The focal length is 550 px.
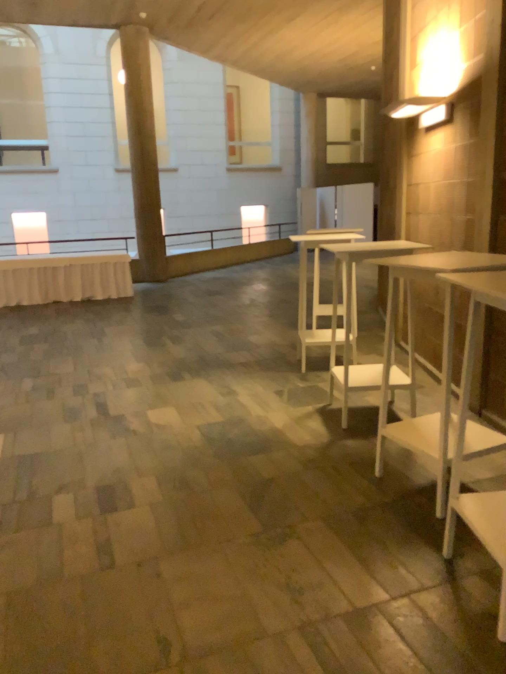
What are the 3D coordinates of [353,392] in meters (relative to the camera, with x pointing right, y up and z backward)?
(0.69, -0.43, -3.78)

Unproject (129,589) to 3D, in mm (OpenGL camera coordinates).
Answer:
(-480, -1019, -2160)

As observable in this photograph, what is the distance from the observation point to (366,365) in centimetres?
399

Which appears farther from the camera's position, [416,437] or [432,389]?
[432,389]

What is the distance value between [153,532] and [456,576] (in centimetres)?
131

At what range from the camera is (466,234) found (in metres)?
3.83

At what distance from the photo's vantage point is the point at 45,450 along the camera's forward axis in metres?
3.46

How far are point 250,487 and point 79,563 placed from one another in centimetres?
95

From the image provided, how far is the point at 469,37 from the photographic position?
3.47 metres

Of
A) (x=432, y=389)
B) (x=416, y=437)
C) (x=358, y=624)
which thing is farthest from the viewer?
(x=432, y=389)

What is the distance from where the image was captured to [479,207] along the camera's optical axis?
3.63 meters

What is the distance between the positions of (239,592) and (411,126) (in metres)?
4.29

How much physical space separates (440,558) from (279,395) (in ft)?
7.06

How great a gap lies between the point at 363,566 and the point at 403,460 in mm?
769

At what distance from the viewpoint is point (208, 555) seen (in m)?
2.36

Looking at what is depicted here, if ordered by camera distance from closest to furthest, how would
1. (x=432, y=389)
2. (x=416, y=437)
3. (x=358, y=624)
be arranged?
(x=358, y=624)
(x=416, y=437)
(x=432, y=389)

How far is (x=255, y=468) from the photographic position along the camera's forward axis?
3.13 metres

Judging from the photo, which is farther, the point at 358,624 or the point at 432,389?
the point at 432,389

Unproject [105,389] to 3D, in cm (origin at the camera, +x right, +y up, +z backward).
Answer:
(-121, -50, -455)

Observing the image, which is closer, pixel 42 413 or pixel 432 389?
pixel 432 389

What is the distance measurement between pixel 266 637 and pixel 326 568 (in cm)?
43

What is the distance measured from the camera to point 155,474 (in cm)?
310

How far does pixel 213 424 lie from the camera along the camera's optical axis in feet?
12.4
